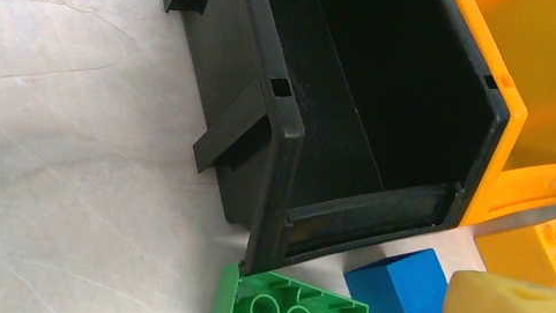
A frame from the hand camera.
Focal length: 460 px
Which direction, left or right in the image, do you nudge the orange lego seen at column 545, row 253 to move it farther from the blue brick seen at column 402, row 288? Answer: right
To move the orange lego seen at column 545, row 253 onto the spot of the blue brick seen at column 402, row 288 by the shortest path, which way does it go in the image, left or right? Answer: left
